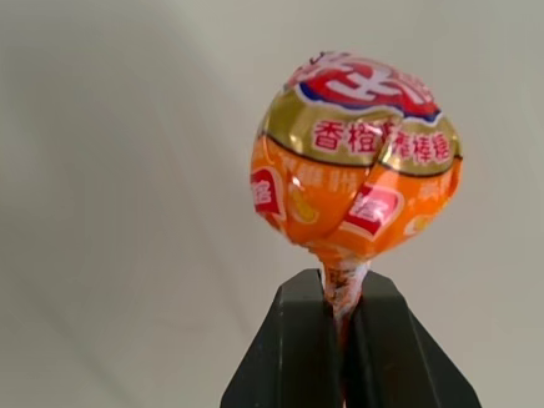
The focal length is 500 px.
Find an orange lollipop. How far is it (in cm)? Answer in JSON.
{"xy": [358, 157], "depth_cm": 6.8}
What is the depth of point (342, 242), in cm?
7.1
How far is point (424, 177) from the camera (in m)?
0.07
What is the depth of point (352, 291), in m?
0.08
